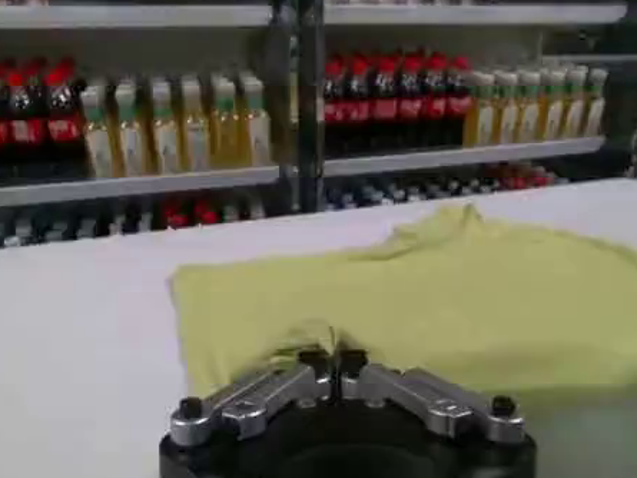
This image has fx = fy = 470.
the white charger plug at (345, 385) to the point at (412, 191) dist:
No white charger plug in this image.
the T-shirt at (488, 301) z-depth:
48.1 cm.
